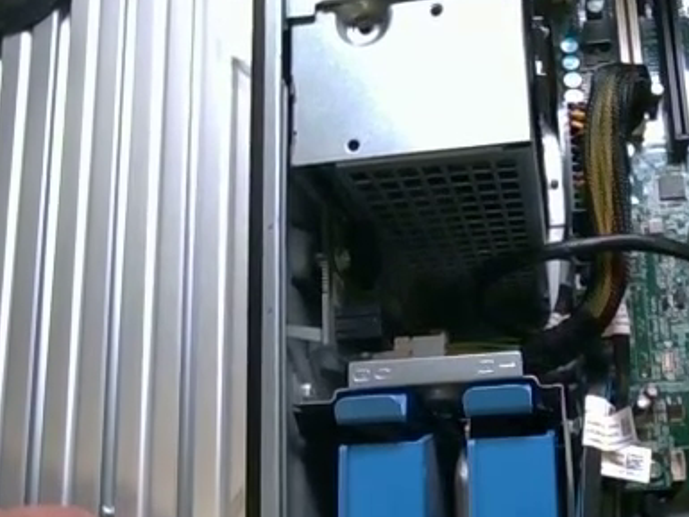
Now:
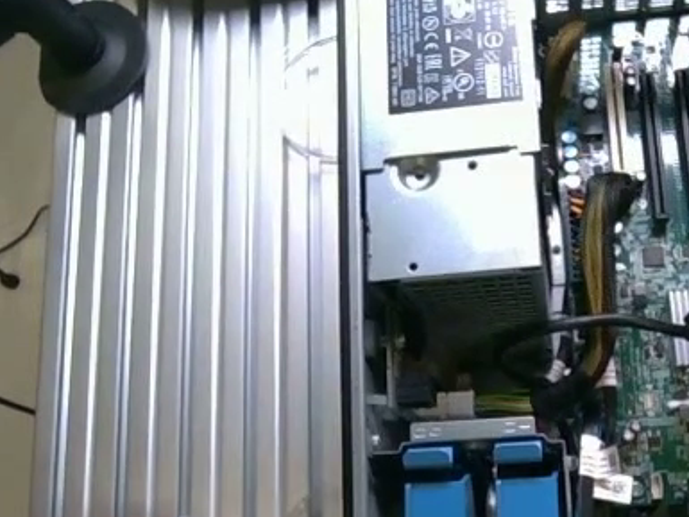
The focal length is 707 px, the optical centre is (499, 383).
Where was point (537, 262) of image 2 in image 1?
[525, 138]
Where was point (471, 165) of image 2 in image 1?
[435, 9]
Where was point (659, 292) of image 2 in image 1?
[679, 230]
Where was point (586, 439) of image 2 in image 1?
[591, 400]
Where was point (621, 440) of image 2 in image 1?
[635, 407]
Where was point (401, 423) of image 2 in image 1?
[343, 368]
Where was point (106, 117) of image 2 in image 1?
[26, 37]
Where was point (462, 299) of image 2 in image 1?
[427, 204]
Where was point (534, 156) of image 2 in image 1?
out of view
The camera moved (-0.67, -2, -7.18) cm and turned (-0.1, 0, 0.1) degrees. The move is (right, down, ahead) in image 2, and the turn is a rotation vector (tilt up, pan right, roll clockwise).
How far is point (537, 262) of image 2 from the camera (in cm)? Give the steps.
Match in image 1: (525, 138)
Lens distortion: small
Without the rotation = (525, 138) rotated by (0.1, 0, -0.1) degrees = (525, 137)
Disparity in y = 137 - 262 = -125 px
Pixels from centre = 137 - 383 = -246 px
Depth = (focal length * move down - pixels from centre * move ahead) / disparity = (707 * (-2) - (-246) * (-7.18)) / (-125) = (-1414 - 1766.28) / (-125) = -3180.28 / (-125) = 25.4 cm
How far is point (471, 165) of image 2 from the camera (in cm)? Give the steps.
Match in image 1: (435, 9)
Lens distortion: small
Without the rotation = (435, 9) rotated by (0.1, 0, -0.1) degrees = (434, 8)
Disparity in y = 8 - 165 = -157 px
Pixels from centre = 8 - 383 = -375 px
Depth = (focal length * move down - pixels from centre * move ahead) / disparity = (707 * (-2) - (-375) * (-7.18)) / (-157) = (-1414 - 2692.5) / (-157) = -4106.5 / (-157) = 26.2 cm
